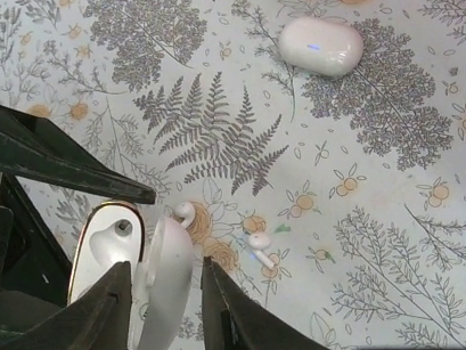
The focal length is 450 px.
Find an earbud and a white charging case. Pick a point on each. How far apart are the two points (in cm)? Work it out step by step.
Earbud: pixel (259, 242), depth ~ 35.5 cm
White charging case: pixel (325, 48), depth ~ 34.5 cm
Gap in the image plane ~ 15.9 cm
Depth gap = 35.5 - 34.5 = 1.0 cm
Straight-line distance = sqrt(gap in the image plane**2 + depth gap**2) = sqrt(15.9**2 + 1.0**2) = 15.9 cm
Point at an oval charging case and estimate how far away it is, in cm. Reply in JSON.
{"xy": [113, 236], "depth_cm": 16.0}
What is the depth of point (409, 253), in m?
0.32
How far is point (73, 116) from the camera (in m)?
0.46
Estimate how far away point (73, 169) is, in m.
0.16
